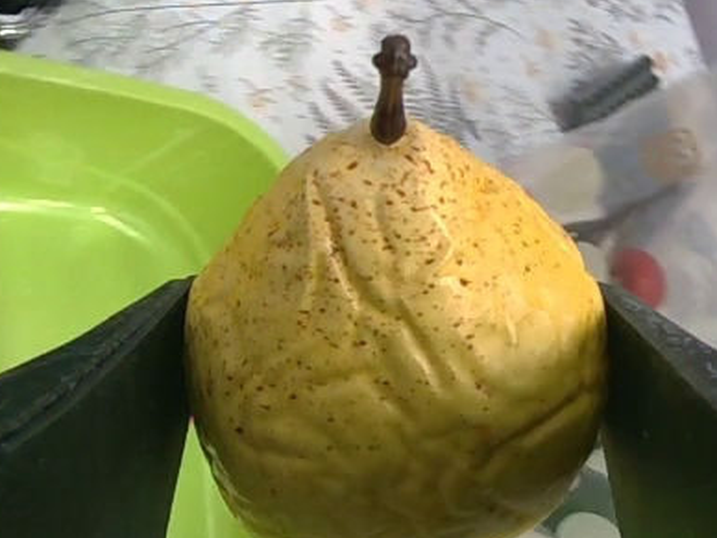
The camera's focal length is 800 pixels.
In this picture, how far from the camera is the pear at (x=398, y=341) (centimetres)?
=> 10.4 cm.
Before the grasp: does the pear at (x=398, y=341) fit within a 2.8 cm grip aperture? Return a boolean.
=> False
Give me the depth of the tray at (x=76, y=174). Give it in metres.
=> 0.328 m.
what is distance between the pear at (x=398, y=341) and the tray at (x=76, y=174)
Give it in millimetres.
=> 263 mm.
